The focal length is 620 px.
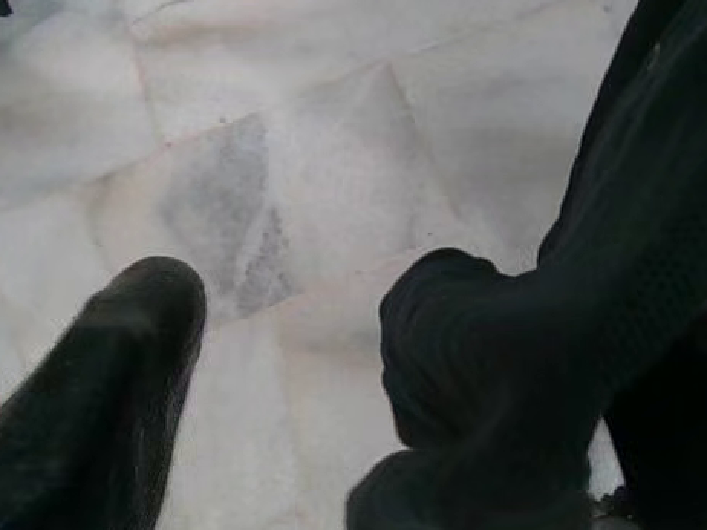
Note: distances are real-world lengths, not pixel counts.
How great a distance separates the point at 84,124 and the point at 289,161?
28.8 cm

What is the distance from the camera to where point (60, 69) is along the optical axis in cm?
83.6

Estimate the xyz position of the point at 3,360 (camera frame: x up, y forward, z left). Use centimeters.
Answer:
(-12.0, 75.9, 43.8)

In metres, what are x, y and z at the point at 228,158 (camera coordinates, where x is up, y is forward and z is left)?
(0.135, 0.782, 0.158)

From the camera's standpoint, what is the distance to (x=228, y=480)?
2.282ft

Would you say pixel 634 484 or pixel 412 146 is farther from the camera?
pixel 412 146

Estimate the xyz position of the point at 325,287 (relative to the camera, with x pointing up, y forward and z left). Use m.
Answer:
(-0.027, 0.734, 0.033)

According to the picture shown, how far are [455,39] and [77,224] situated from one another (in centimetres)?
54.2

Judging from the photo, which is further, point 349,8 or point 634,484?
point 349,8

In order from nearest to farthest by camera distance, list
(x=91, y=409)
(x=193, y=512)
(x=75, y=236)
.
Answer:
1. (x=91, y=409)
2. (x=193, y=512)
3. (x=75, y=236)

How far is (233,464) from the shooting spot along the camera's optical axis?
2.292 feet

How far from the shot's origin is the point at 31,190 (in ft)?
2.63

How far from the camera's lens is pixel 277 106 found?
0.79m

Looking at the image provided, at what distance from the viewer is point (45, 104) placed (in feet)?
2.71

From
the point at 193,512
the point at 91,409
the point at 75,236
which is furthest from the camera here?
the point at 75,236

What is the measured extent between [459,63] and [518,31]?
8.7cm

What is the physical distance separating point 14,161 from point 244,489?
528 mm

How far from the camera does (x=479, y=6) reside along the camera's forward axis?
801mm

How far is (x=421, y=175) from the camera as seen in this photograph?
29.74 inches

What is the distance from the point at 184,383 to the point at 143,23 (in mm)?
865

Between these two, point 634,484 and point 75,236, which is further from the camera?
point 75,236

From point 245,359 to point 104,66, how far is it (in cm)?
44.8

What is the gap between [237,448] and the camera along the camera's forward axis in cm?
70.2
